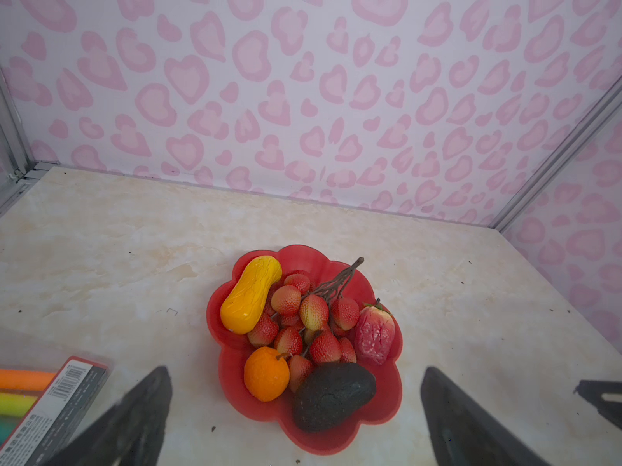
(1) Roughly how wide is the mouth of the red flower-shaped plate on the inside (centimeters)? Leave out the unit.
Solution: 23.5
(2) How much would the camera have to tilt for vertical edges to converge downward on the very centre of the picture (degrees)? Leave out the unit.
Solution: 52
